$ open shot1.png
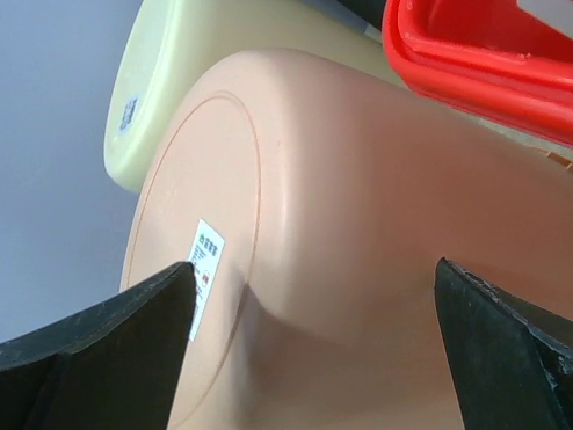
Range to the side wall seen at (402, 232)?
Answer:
14.3 cm.
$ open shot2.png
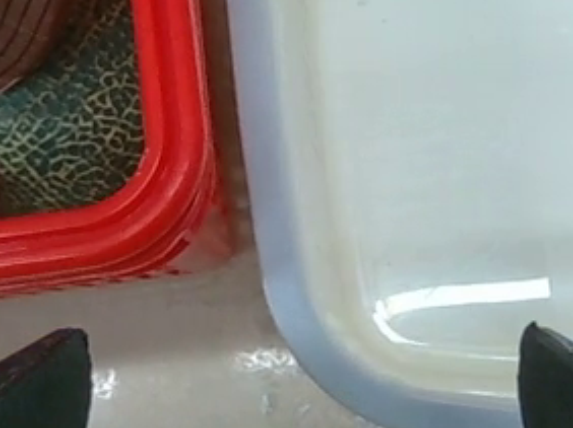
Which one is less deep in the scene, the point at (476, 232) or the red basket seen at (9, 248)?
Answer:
The red basket seen at (9, 248).
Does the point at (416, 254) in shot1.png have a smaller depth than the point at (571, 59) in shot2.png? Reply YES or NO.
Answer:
YES.
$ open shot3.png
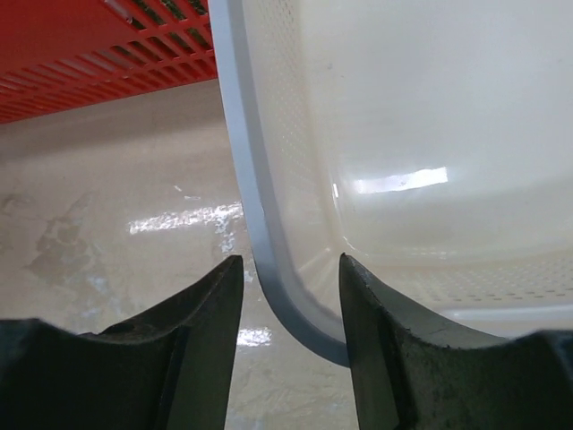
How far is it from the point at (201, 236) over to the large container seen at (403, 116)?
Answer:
22.0 cm.
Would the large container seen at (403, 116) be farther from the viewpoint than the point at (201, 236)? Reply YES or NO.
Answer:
NO.
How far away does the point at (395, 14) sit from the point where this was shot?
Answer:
22.7 cm.
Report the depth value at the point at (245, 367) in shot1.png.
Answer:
14.0 cm.
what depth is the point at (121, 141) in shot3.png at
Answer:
37.4 cm.
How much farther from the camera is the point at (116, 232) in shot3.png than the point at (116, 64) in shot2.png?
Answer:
7.7 cm.
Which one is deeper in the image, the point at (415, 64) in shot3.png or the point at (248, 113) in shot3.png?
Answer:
The point at (415, 64) in shot3.png.
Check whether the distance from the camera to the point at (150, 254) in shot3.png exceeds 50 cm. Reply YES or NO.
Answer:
NO.
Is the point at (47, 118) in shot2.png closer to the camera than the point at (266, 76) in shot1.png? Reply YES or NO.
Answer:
NO.
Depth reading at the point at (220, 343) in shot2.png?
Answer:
38.8 cm.
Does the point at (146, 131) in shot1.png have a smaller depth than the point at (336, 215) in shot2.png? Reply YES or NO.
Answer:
YES.
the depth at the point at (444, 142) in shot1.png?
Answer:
16.6 cm.
